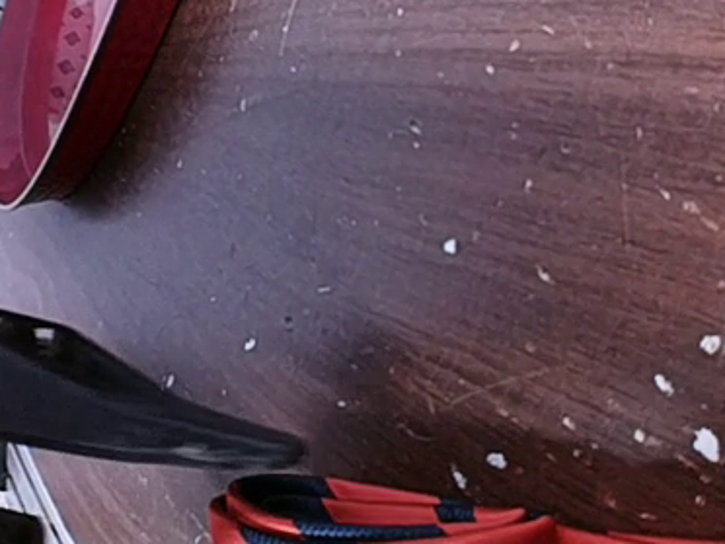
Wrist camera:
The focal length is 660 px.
What's the range from the camera to the spot at (724, 207)?
0.089 m.
What's the range from the camera to the spot at (455, 400)?
0.125 m.
What's the range from the camera to the spot at (533, 307)?
0.113 m.
